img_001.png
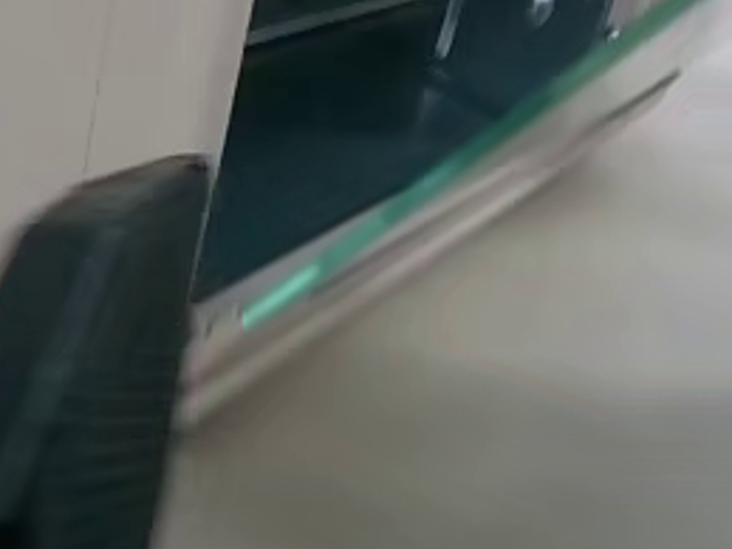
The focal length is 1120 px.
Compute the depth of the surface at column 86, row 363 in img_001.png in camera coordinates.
7.1 centimeters.

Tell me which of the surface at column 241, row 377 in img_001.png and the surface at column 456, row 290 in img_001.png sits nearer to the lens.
The surface at column 241, row 377 in img_001.png.

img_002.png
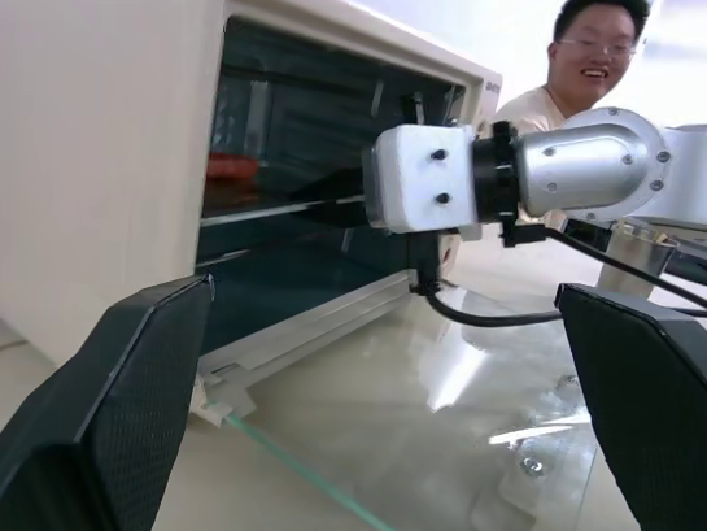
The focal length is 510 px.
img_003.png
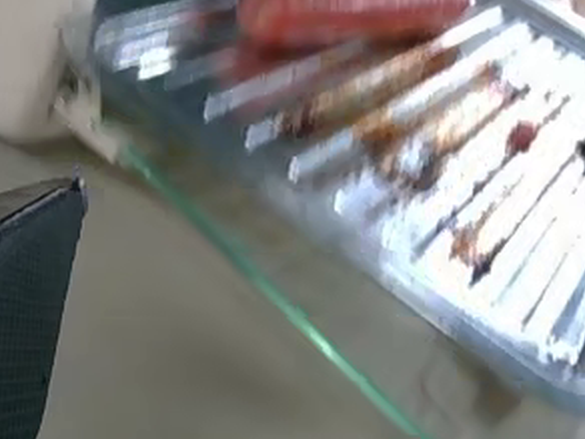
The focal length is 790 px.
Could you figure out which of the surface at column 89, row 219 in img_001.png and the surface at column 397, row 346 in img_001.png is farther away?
The surface at column 397, row 346 in img_001.png.

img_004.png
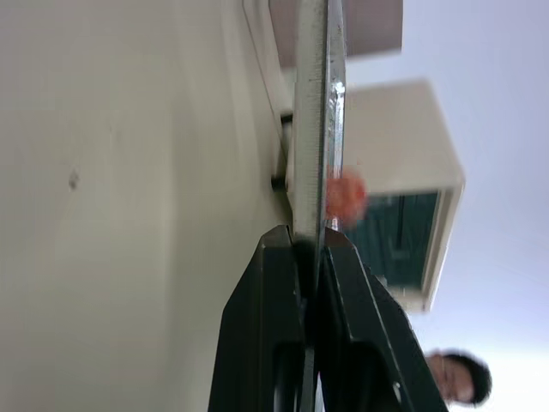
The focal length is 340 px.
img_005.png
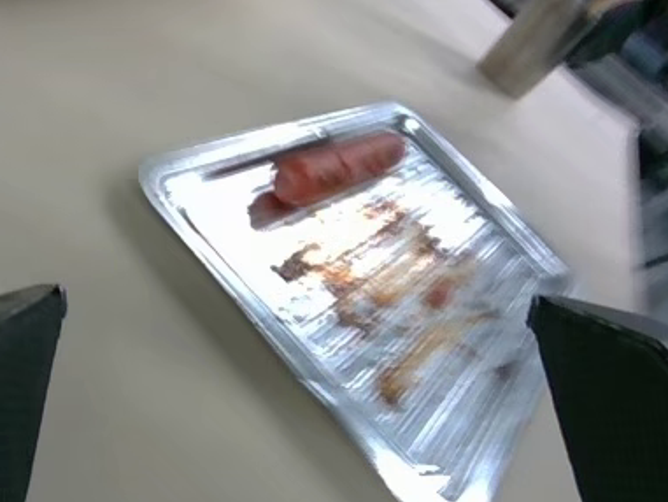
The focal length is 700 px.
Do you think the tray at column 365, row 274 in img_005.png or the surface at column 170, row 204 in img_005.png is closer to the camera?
The surface at column 170, row 204 in img_005.png.

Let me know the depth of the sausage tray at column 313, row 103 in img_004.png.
6.9 centimeters.

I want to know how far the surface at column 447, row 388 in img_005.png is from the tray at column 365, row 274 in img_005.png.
5.3 centimeters.

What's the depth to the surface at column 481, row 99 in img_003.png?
29.1 centimeters.

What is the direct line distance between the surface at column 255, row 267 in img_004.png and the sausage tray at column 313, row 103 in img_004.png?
3.6 centimeters.

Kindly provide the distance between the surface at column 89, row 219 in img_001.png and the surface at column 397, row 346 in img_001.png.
24.5 centimeters.

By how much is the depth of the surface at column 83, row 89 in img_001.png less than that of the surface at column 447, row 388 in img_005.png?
5.4 centimeters.

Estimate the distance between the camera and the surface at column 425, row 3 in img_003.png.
30.7 centimeters.

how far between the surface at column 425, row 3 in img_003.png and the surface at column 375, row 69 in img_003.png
5.2 centimeters.

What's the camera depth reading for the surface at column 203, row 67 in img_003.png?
22.2 centimeters.

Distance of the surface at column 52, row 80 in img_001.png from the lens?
20.5 centimeters.

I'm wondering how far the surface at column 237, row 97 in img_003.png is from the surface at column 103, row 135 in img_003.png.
3.8 centimeters.

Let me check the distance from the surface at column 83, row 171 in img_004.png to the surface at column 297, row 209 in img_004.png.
8.1 centimeters.

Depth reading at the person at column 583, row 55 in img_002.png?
95.1 centimeters.

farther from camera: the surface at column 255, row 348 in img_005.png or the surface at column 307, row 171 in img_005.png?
The surface at column 307, row 171 in img_005.png.

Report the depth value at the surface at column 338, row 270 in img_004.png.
6.8 centimeters.

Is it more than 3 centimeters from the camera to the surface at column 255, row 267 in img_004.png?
Yes.

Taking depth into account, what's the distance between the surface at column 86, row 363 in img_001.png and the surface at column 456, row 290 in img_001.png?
28.9 centimeters.

